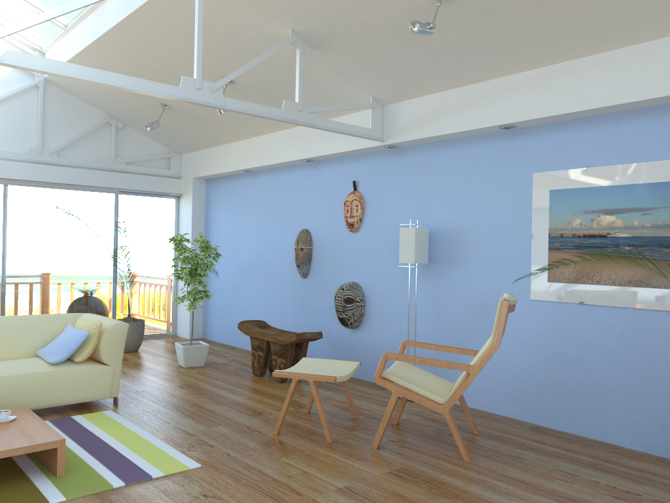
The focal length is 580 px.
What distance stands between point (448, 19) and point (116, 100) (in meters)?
4.60

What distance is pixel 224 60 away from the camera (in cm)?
529

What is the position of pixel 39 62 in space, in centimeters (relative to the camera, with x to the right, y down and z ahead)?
(-170, -108, 333)

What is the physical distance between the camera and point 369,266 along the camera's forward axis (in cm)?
559

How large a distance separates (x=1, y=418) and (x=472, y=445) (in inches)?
113

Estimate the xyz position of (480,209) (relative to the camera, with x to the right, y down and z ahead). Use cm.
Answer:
(117, -33, 465)

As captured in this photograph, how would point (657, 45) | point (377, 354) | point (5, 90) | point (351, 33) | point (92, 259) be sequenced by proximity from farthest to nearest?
point (92, 259) > point (5, 90) > point (377, 354) > point (351, 33) > point (657, 45)

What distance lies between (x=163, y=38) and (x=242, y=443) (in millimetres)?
3633

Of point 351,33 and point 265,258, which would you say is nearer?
point 351,33

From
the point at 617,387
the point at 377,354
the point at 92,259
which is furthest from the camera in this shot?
the point at 92,259

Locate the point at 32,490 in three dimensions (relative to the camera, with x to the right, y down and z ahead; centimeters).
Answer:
(-151, 119, 290)

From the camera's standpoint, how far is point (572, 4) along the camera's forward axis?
3428mm

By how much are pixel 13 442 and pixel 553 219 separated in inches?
144

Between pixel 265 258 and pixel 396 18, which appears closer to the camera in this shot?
pixel 396 18

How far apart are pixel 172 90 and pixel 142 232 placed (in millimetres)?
4380

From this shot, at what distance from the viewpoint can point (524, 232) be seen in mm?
4357

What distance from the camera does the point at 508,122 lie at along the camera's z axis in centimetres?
425

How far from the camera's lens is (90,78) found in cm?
352

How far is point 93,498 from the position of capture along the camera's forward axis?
2.85m

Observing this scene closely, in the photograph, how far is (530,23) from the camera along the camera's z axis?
3681 mm

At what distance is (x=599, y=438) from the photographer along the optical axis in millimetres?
3909

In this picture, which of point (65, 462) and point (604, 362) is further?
point (604, 362)

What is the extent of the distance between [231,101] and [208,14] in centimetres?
100
